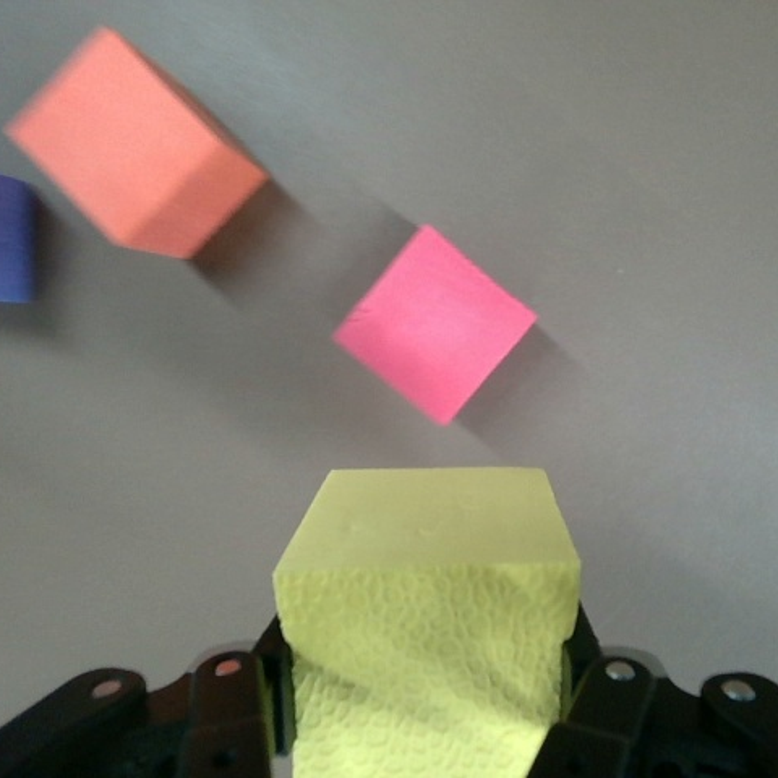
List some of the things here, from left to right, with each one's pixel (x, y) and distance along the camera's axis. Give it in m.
orange block: [148, 166]; 0.254 m
pink block: [433, 326]; 0.261 m

